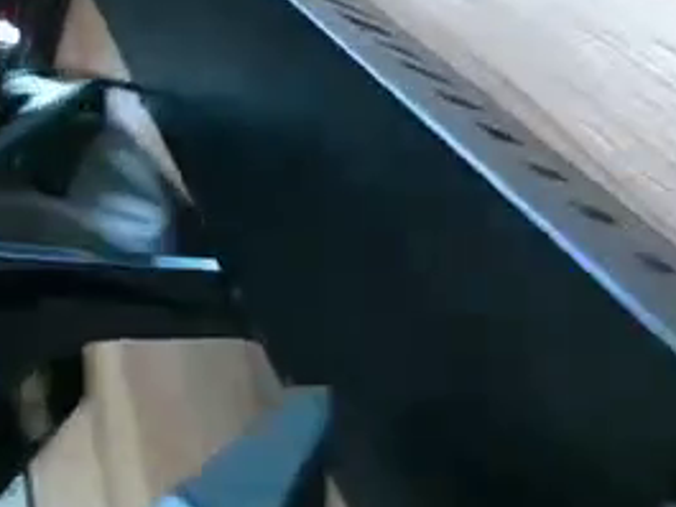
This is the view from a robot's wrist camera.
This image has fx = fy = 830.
The z-distance from the camera to the surface at (396, 225) is 111 mm.
The depth gap between the surface at (391, 459) and the farther surface at (36, 215) is 95 mm.
The surface at (3, 403) sits 248 mm from the camera.
The distance from the surface at (3, 403) to the surface at (3, 250) is 69 mm.
The range from the camera to the surface at (432, 256) is 104 mm.
The estimated distance from the surface at (432, 256) to the surface at (391, 459) is 28 mm.
The vector from the surface at (498, 317) to the surface at (396, 225) has a length of 24 mm.
The surface at (498, 317) appears at a camera distance of 92 mm.
